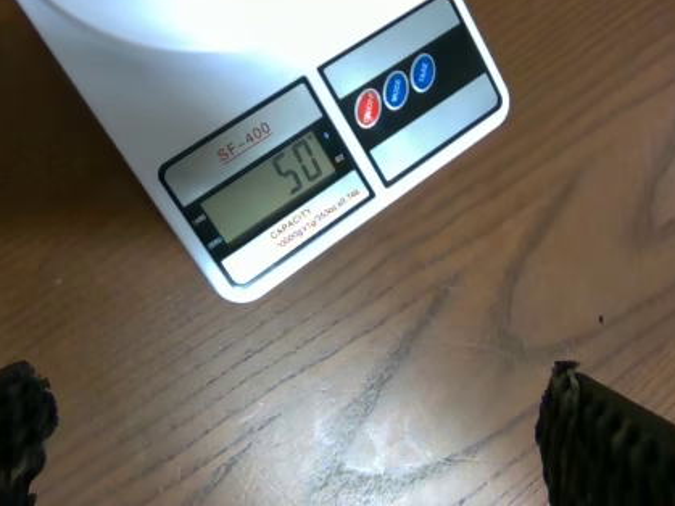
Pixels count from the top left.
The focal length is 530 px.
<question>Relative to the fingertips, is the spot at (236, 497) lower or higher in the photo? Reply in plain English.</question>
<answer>In the photo, the spot at (236, 497) appears lower than the fingertips.</answer>
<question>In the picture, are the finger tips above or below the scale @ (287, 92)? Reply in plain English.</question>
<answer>The finger tips appear below the scale @ (287, 92) in the picture.</answer>
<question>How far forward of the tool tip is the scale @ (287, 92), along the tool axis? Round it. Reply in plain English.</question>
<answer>Ignoring sideways offset, the scale is ahead of the fingertips along the approach axis by 5 in.</answer>
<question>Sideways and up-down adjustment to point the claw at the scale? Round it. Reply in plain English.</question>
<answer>For the TCP to aim directly at the scale, the required in-plane correction is 0 in left and 1 in up.</answer>
